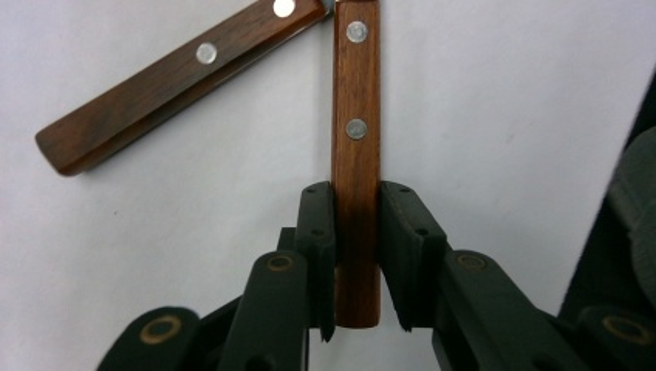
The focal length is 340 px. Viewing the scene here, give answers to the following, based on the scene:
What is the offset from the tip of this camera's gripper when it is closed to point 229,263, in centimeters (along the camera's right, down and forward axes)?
(-4.3, 1.9, 0.0)

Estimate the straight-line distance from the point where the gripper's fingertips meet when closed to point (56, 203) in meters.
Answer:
0.10

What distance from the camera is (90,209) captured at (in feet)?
0.37

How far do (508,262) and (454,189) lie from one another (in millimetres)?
31

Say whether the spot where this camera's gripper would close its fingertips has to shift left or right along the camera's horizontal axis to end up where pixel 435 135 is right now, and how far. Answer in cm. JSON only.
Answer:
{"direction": "right", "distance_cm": 2.5}

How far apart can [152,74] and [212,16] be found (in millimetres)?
27

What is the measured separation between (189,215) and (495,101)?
0.11 meters

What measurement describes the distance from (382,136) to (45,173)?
0.12 m

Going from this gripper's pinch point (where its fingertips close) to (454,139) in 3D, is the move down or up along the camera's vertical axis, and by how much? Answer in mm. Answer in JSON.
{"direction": "up", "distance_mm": 22}

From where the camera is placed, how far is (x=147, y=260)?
0.12 meters

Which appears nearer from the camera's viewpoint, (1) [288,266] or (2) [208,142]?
(1) [288,266]

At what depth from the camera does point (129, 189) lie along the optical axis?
113 millimetres

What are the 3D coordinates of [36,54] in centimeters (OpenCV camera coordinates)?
(-9.6, -4.3, 11.0)

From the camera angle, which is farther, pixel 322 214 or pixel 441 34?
pixel 441 34

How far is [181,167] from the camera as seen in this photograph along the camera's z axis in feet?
0.37

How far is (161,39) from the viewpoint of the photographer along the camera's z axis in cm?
10.8

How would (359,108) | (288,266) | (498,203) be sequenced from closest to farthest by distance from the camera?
(288,266) < (359,108) < (498,203)

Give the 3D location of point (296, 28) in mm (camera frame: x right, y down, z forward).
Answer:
(-10, -48, 102)

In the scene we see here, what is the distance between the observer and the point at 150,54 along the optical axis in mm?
109

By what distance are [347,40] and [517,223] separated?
0.08 m

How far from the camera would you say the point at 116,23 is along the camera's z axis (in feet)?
0.35

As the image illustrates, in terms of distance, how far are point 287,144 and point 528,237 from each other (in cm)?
8.5

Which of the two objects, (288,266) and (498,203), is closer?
(288,266)

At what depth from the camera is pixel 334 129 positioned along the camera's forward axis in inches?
3.58

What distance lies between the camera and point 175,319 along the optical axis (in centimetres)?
5.5

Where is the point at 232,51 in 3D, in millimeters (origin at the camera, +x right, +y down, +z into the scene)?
(-29, -41, 101)

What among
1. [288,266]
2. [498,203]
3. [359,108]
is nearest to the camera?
[288,266]
